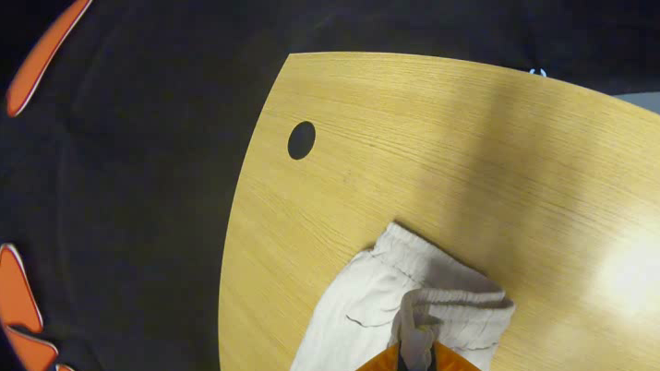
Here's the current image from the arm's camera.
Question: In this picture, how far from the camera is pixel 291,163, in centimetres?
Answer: 39.6cm, roughly.

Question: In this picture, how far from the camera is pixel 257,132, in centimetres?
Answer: 47.1cm, roughly.

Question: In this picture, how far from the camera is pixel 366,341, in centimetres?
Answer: 27.2cm, roughly.

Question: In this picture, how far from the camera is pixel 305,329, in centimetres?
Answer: 34.5cm, roughly.

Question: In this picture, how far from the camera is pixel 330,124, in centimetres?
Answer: 35.8cm, roughly.

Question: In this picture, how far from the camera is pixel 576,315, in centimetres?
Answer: 14.7cm, roughly.

